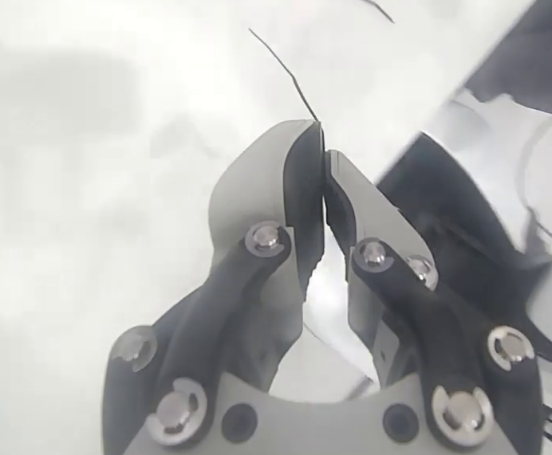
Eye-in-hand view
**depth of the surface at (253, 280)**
3.5 inches or so.

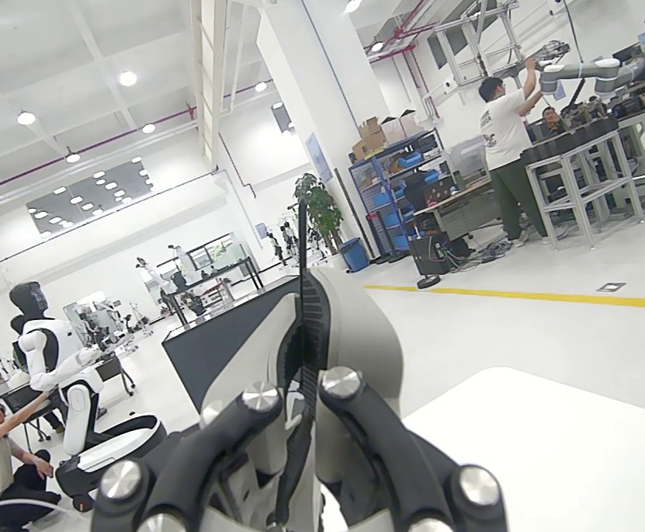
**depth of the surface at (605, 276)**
97.8 inches or so.

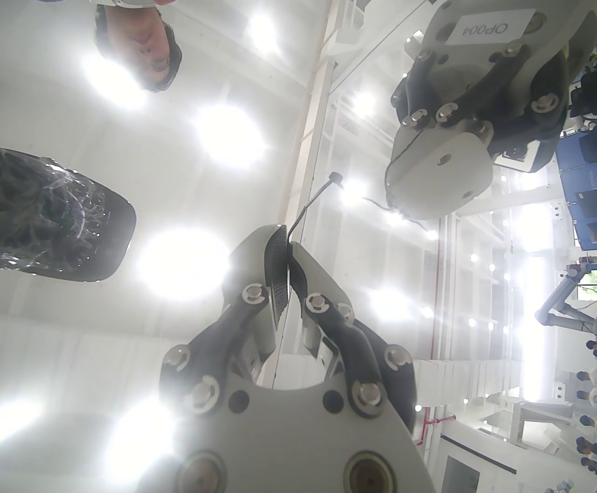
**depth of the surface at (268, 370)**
86.1 inches or so.

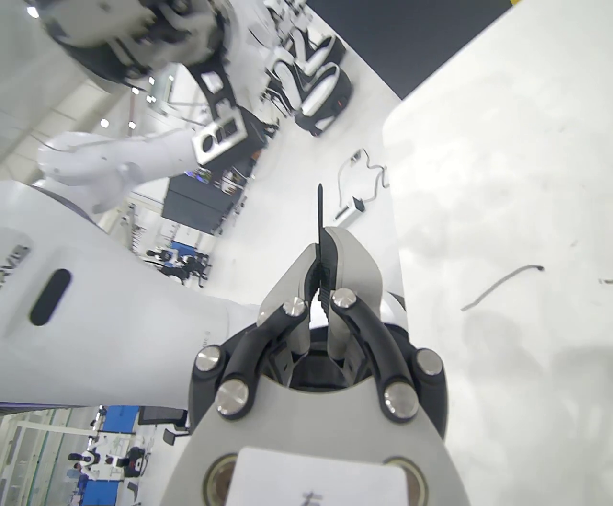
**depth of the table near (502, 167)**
11.6 inches or so.

